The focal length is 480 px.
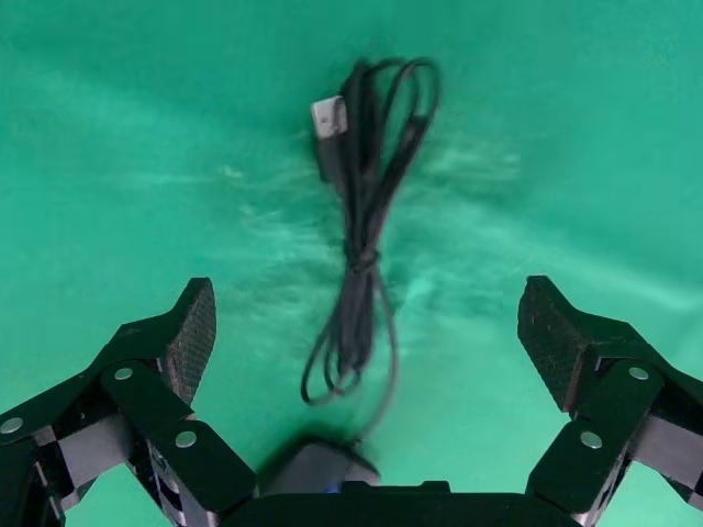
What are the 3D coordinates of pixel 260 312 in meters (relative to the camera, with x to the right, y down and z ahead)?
(-0.033, 0.018, 0.175)

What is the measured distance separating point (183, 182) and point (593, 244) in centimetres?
17.1

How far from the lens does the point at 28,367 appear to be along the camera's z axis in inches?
6.39

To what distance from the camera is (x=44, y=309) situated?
15.6 cm

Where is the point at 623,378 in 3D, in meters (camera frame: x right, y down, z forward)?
(0.054, 0.023, 0.096)

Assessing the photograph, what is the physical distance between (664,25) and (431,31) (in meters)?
0.096

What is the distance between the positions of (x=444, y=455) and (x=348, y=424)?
57 millimetres

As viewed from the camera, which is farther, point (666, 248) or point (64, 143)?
point (666, 248)

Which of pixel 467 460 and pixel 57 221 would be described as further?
pixel 467 460

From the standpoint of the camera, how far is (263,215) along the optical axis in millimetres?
162

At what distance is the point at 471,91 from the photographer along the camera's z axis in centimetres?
17.0

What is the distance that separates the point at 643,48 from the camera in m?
0.184

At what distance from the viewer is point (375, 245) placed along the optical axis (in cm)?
17.4

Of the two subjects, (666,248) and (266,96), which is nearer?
(266,96)

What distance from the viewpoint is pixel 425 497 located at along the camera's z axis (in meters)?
0.067

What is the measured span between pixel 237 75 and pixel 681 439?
5.63 inches

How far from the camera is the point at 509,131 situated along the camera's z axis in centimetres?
18.0

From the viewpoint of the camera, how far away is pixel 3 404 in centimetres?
16.6

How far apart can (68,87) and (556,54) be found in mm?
161

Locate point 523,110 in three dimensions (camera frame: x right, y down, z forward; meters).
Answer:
(0.063, -0.056, 0.178)

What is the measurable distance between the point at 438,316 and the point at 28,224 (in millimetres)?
151
